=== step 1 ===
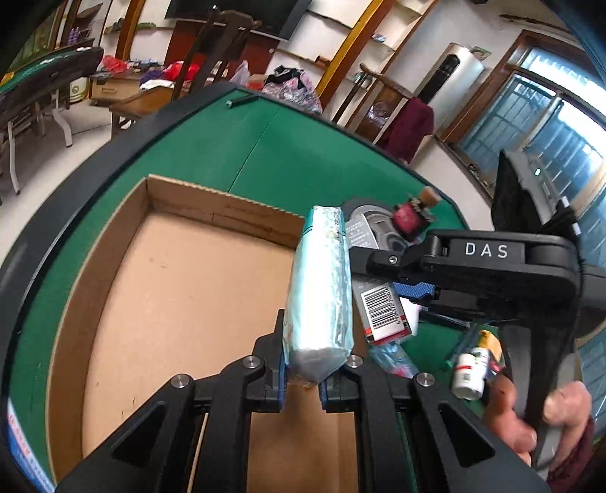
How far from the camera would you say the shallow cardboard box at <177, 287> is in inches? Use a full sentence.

The shallow cardboard box at <177, 287> has a depth from the camera of 6.2 in.

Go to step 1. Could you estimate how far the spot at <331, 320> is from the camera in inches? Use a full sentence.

In camera coordinates, the spot at <331, 320> has a depth of 3.0 in.

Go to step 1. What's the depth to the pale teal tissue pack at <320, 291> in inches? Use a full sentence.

From the lens, the pale teal tissue pack at <320, 291> is about 3.3 in away.

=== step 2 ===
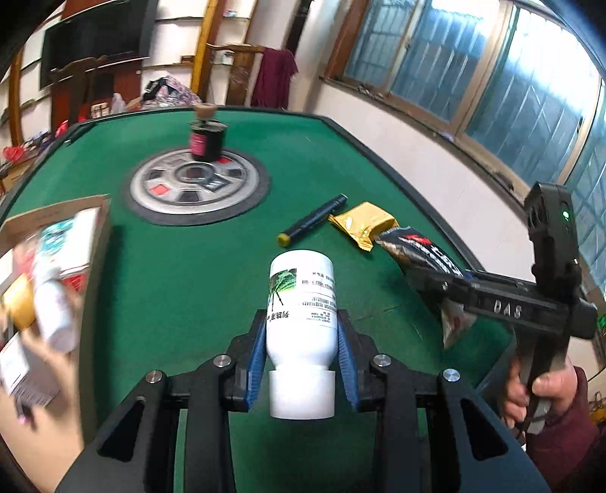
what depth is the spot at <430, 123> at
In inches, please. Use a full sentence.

The photo places the spot at <430, 123> at a depth of 42.0 in.

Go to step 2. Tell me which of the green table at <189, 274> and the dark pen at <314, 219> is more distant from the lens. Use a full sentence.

Between the green table at <189, 274> and the dark pen at <314, 219>, the one lying at greater depth is the dark pen.

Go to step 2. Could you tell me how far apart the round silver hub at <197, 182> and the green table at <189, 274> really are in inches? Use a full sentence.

distance from the round silver hub at <197, 182> to the green table at <189, 274> is roughly 6.2 in

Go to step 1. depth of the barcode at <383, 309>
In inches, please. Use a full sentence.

Looking through the camera, the barcode at <383, 309> is about 5.5 in away.

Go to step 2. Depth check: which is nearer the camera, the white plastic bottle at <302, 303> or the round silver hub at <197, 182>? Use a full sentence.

Of the white plastic bottle at <302, 303> and the round silver hub at <197, 182>, the one in front from the camera's view is the white plastic bottle.

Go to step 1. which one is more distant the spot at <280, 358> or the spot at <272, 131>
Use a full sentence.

Between the spot at <272, 131> and the spot at <280, 358>, the one that lies farther from the camera is the spot at <272, 131>.

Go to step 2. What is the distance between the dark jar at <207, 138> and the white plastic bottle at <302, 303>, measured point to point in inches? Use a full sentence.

The segment joining the dark jar at <207, 138> and the white plastic bottle at <302, 303> has a length of 12.5 in.

